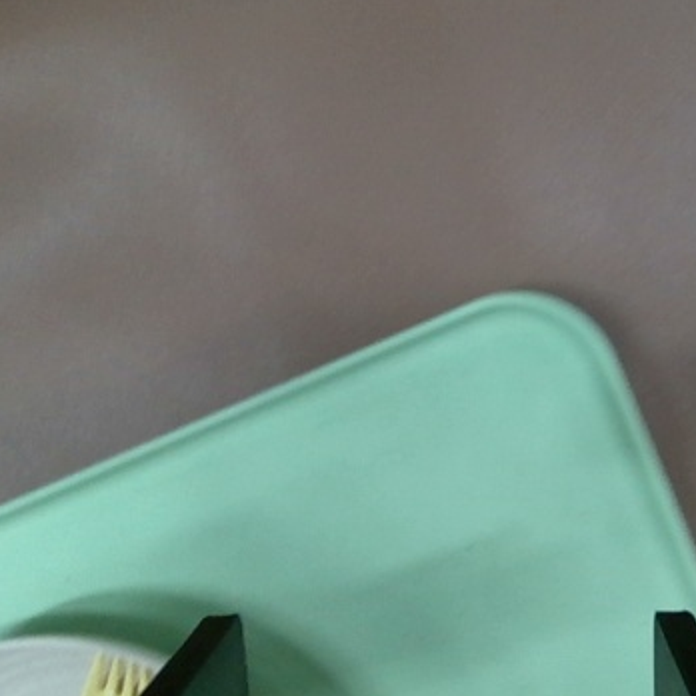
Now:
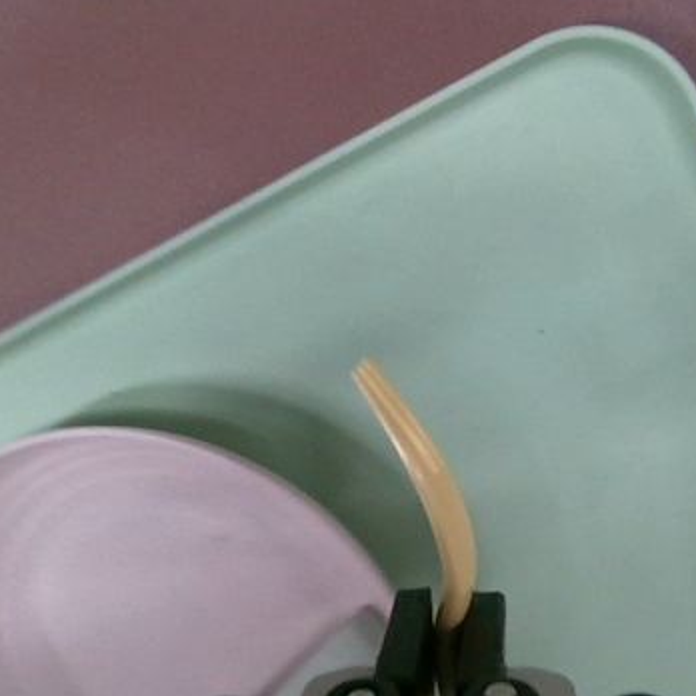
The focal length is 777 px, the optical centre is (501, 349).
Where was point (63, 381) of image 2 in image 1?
[20, 567]
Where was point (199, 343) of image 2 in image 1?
[155, 539]
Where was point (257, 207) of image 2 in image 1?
[222, 422]
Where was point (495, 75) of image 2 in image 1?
[440, 326]
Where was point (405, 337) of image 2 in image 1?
[347, 545]
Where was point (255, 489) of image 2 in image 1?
out of view
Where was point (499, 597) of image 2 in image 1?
on the gripper
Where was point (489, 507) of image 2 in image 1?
out of view
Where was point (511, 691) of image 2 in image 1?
on the gripper
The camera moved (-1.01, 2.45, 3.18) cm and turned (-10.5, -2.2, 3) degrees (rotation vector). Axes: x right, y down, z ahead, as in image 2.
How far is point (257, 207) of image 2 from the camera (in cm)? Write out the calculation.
In image 1: (222, 422)
Lens distortion: small
Without the rotation = (222, 422) rotated by (10.5, 2.2, -3) degrees = (256, 293)
Shift in y = 293 - 207 = 86 px
Pixels from centre = 293 - 349 = -56 px
Depth = (focal length · move down - pixels from centre · move ahead) / shift = (777 · 2.45 - (-56) · 3.18) / 86 = (1903.65 - (-178.08)) / 86 = 2081.73 / 86 = 24.2 cm
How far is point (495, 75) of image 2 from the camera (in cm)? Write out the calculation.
In image 1: (440, 326)
Lens distortion: small
Without the rotation = (440, 326) rotated by (10.5, 2.2, -3) degrees = (464, 184)
Shift in y = 184 - 75 = 109 px
Pixels from centre = 184 - 349 = -165 px
Depth = (focal length · move down - pixels from centre · move ahead) / shift = (777 · 2.45 - (-165) · 3.18) / 109 = (1903.65 - (-524.7)) / 109 = 2428.35 / 109 = 22.3 cm
